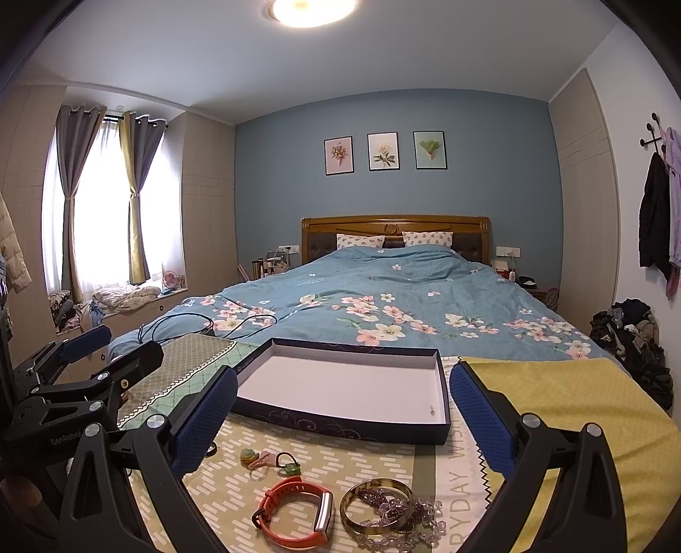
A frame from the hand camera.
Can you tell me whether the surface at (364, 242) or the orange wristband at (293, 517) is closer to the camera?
orange wristband at (293, 517)
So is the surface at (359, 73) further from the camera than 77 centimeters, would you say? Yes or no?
yes
